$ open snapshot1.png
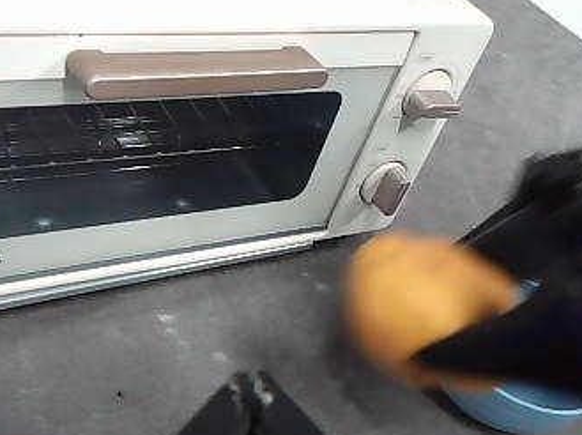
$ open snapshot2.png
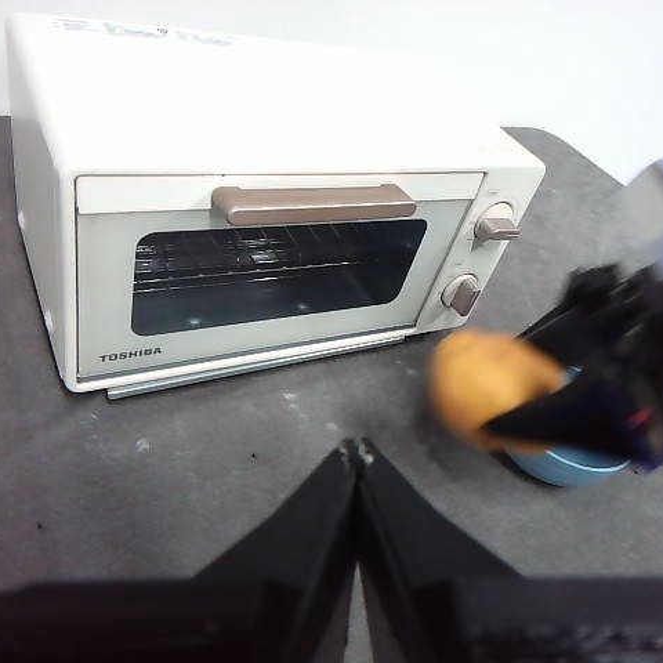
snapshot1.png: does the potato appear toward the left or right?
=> right
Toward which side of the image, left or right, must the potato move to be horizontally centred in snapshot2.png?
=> left
